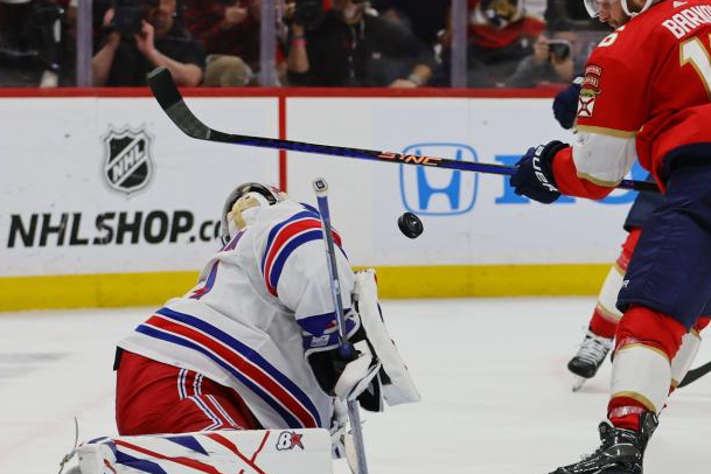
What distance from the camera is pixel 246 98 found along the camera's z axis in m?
12.7

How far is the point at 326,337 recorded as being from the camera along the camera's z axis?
5.79 meters

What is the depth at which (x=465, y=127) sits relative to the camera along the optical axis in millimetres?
13058

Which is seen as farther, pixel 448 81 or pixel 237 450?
pixel 448 81

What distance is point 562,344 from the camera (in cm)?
1085

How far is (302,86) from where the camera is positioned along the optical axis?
13.0 m

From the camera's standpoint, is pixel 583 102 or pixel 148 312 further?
pixel 148 312

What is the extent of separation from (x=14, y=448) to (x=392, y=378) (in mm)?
1790

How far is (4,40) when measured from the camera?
12625 mm

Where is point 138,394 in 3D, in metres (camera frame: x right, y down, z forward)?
(-0.38, 0.27, 6.01)

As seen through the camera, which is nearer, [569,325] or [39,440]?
[39,440]

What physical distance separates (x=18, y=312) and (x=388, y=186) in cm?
159

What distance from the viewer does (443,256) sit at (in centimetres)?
1309

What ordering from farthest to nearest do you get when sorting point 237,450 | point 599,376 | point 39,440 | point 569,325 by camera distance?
point 569,325
point 599,376
point 39,440
point 237,450

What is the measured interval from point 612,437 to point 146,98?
6.48 meters

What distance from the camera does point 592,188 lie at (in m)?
6.40

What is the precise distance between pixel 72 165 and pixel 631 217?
3404 mm

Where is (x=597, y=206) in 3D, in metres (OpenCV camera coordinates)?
(0.93, -0.12, 13.24)

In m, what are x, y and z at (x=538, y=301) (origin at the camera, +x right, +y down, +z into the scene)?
(0.69, 0.24, 12.90)

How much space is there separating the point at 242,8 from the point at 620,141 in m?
7.01

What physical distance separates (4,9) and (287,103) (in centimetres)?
111

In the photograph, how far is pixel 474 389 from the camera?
9221 millimetres

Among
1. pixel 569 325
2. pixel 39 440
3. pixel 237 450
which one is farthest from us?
pixel 569 325
